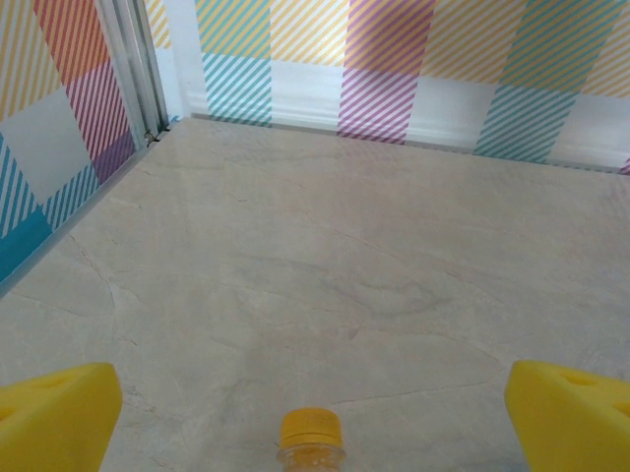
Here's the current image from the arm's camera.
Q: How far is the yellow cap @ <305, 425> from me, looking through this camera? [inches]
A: Seen from the camera, the yellow cap @ <305, 425> lies at a depth of 7.1 inches.
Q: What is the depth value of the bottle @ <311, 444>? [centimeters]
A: The distance from the camera to the bottle @ <311, 444> is 17.5 centimeters.
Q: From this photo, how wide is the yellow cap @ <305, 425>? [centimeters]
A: To fit around the yellow cap @ <305, 425>, the fingers should spread 1.5 centimeters.
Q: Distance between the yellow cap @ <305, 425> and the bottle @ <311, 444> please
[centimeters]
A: Measured in 3D, the distance from the yellow cap @ <305, 425> to the bottle @ <311, 444> is 0.9 centimeters.
